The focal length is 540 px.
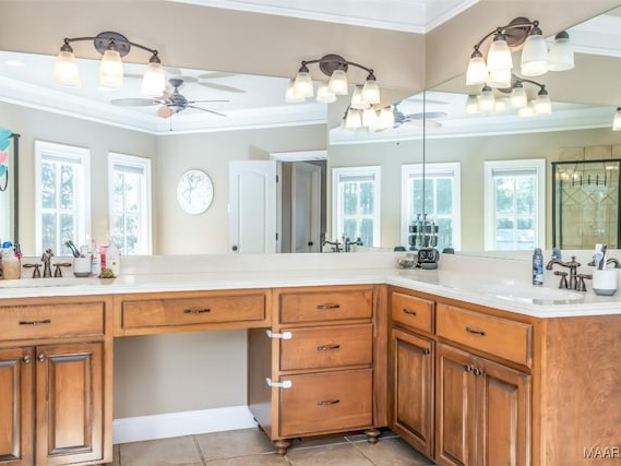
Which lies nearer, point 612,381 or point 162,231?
point 612,381

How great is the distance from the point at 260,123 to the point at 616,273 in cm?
195

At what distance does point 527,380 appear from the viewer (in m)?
1.86

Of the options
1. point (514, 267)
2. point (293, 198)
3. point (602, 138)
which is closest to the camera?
point (602, 138)

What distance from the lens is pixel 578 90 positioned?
7.75 ft

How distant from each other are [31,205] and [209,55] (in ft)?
3.96

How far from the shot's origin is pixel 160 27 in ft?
9.30

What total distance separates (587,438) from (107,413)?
1893mm

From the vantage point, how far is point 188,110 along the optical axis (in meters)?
2.94

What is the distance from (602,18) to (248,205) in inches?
75.2

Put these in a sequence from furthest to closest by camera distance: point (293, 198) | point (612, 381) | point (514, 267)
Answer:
1. point (293, 198)
2. point (514, 267)
3. point (612, 381)

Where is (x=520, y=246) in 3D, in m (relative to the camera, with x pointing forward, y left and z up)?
(2.67, -1.03, -0.06)

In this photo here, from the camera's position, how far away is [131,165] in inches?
114

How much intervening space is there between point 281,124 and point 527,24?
1.37 meters

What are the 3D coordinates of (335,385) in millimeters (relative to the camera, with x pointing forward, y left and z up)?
(2722, -126, -767)

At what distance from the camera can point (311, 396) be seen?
268 cm

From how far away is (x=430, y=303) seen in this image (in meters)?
2.44

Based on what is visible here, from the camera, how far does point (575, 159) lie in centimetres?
240

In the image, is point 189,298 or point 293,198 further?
point 293,198

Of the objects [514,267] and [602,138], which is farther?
[514,267]

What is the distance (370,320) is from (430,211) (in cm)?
88

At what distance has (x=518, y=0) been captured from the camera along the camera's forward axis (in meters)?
2.60

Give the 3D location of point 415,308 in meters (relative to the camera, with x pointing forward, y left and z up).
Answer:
(2.56, -0.49, -0.35)
